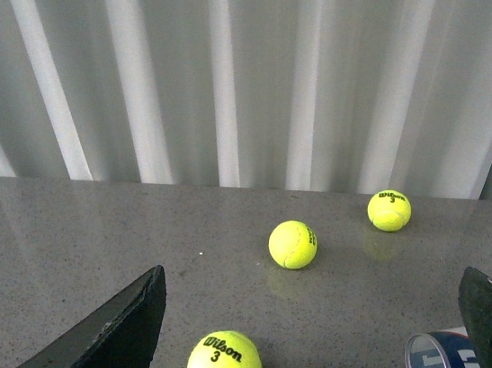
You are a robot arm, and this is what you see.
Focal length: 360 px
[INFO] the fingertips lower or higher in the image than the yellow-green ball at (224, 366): higher
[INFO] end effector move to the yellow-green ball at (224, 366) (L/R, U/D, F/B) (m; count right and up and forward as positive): [-0.054, -0.205, 0.121]
